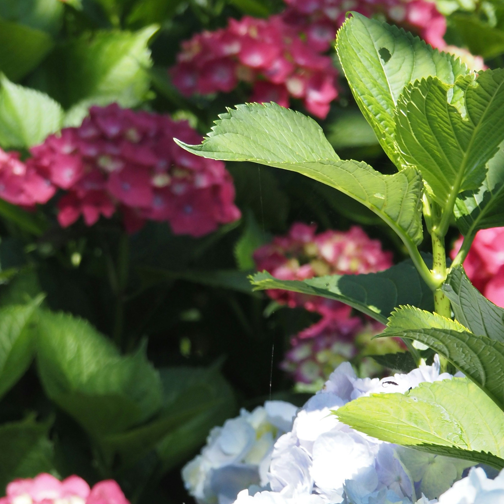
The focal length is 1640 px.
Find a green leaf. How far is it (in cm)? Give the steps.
Location: (313, 162)
Edges: (218, 118), (420, 211)
Span in the image = √((420 - 218)² + (211 - 118)²) = 222 px
Actual span ≈ 11.0 cm
Depth = focal length × actual span / span in the image = 1640 × 11.0 / 222 = 81.3 cm
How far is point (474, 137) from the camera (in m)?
0.805
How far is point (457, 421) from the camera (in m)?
0.741
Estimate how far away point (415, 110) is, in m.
0.801
